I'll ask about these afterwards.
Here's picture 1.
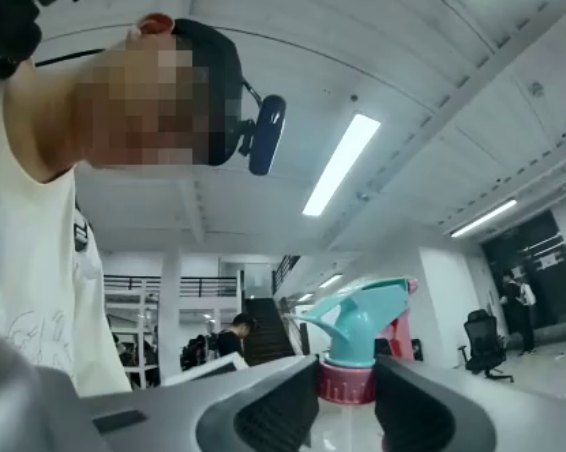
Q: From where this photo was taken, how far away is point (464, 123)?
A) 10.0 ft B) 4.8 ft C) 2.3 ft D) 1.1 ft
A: B) 4.8 ft
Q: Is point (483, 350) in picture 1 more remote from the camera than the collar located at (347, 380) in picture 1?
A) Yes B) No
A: A) Yes
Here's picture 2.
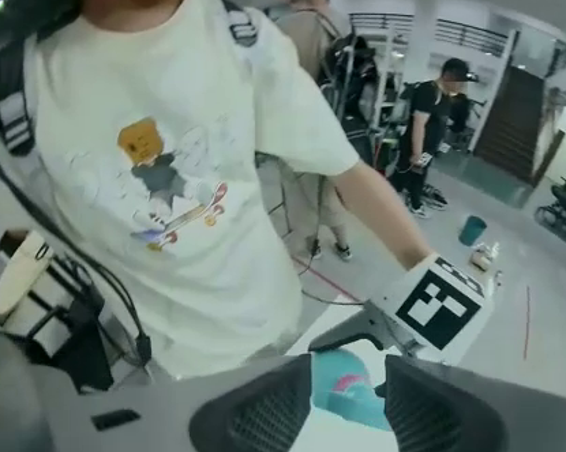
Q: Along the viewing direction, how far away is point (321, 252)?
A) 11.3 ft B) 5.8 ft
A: B) 5.8 ft
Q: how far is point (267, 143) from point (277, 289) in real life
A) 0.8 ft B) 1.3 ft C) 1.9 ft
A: A) 0.8 ft
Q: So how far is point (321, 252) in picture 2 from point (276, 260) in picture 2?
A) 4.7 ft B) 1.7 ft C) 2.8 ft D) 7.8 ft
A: A) 4.7 ft
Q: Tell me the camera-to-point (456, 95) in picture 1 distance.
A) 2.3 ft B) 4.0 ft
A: B) 4.0 ft
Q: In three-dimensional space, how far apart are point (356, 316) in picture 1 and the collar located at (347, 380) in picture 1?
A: 0.1 ft
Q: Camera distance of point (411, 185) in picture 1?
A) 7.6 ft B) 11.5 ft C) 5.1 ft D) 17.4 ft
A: A) 7.6 ft
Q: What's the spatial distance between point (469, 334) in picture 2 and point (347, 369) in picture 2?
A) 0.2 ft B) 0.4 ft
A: B) 0.4 ft
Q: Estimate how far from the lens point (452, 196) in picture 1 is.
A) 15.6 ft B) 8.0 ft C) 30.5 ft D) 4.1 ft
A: B) 8.0 ft
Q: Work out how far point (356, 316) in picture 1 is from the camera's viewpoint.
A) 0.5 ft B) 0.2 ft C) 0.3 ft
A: C) 0.3 ft
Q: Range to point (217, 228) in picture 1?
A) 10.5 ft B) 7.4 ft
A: A) 10.5 ft
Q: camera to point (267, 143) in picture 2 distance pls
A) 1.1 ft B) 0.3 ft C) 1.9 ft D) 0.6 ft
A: A) 1.1 ft
